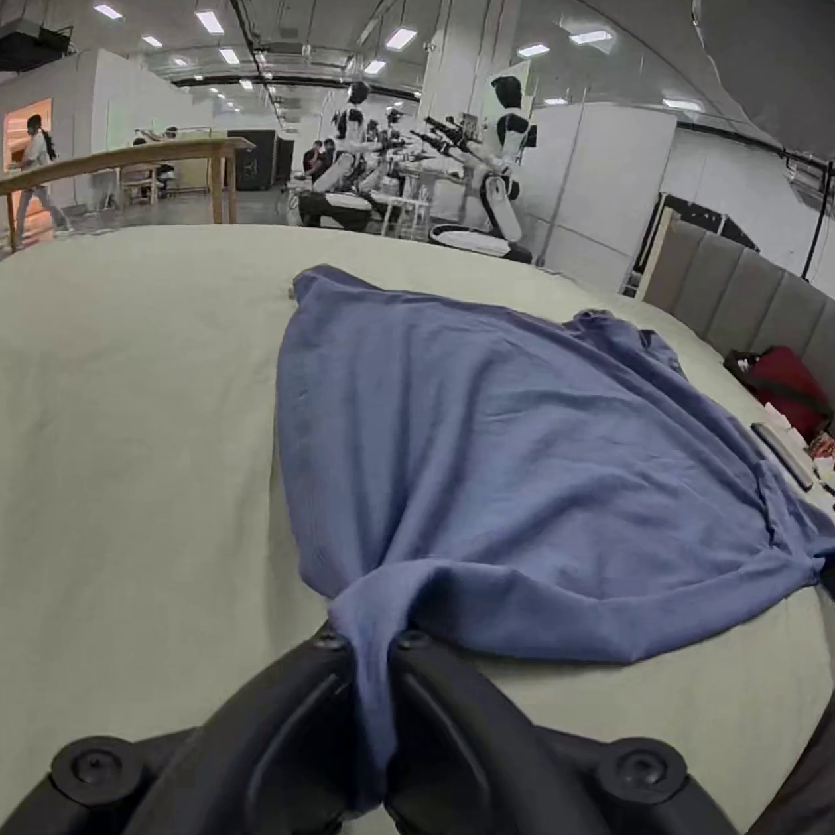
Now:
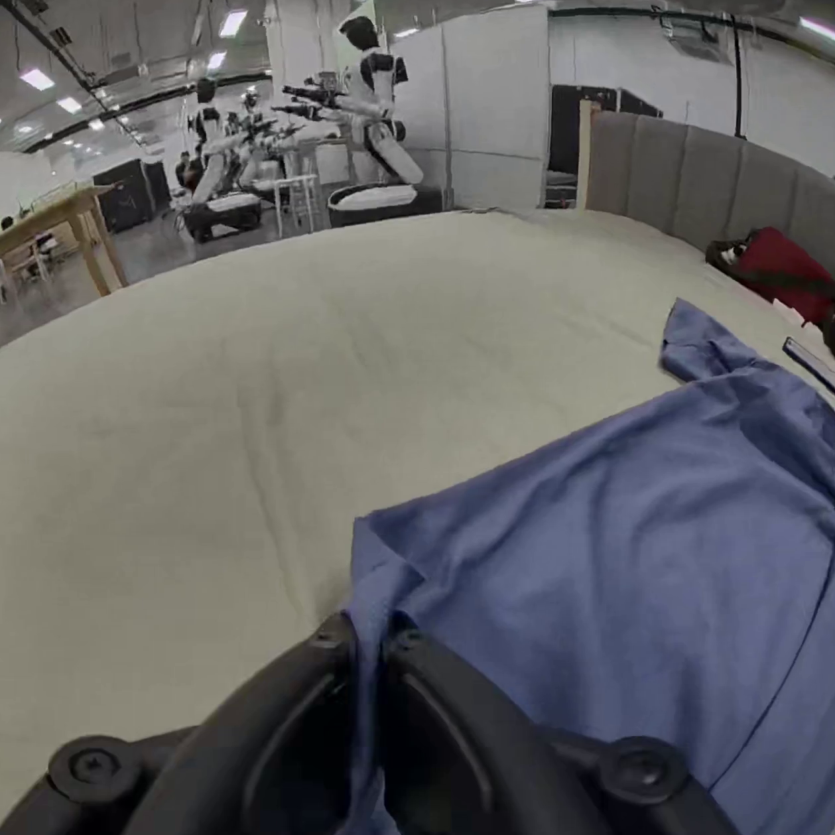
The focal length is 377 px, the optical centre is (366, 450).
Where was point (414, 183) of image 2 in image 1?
[511, 240]
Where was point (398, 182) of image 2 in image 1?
[498, 234]
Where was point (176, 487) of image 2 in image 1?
[289, 310]
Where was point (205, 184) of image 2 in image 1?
[328, 177]
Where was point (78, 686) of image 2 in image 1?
[193, 357]
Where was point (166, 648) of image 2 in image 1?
[264, 353]
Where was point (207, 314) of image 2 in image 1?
[322, 256]
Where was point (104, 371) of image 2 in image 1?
[240, 260]
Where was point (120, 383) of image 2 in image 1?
[253, 267]
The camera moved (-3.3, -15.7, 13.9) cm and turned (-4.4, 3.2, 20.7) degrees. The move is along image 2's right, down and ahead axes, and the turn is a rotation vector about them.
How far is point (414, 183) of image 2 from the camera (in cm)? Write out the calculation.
Match in image 1: (511, 240)
Lens distortion: too large to triangulate
Depth by eye: about 200.9 cm
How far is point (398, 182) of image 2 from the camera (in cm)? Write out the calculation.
Match in image 1: (498, 234)
Lens distortion: too large to triangulate
Depth by eye: about 205.1 cm
